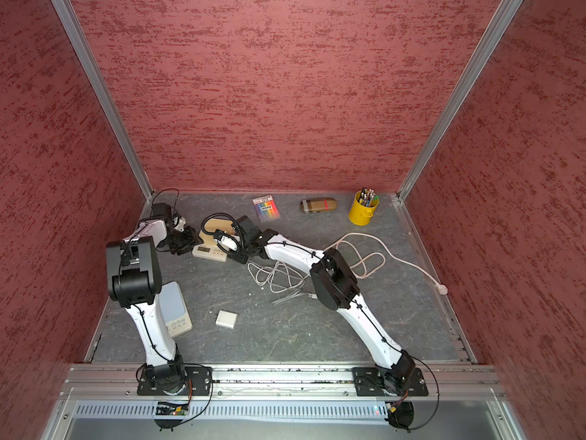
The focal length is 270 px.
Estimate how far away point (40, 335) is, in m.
0.663
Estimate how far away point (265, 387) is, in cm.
74.8
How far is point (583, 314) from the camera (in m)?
0.561
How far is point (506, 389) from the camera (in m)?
0.739
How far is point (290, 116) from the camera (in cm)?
96.5
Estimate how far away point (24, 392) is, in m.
0.625
